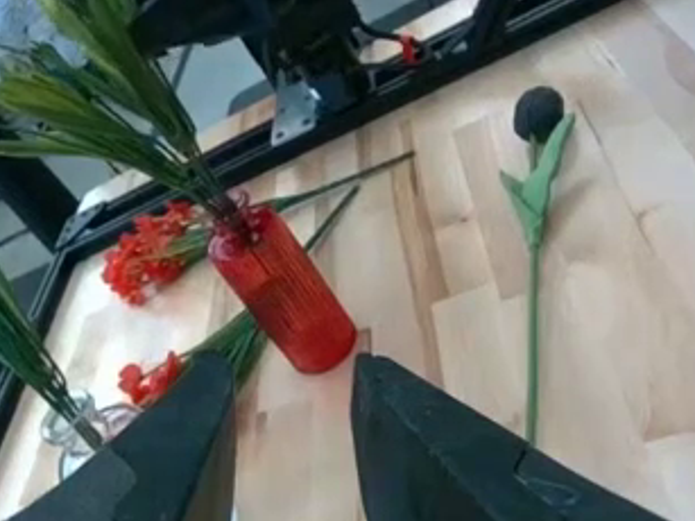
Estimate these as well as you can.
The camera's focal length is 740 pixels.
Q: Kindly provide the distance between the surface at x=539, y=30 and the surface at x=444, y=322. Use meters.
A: Approximately 0.330 m.
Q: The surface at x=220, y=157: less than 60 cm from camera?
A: nope
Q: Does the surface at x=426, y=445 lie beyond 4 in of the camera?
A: nope
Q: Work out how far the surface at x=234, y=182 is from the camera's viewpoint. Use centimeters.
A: Roughly 76.7 cm from the viewpoint.
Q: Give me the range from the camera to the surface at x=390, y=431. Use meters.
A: 0.088 m from the camera.
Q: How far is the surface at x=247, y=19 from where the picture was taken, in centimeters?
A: About 36.4 cm.
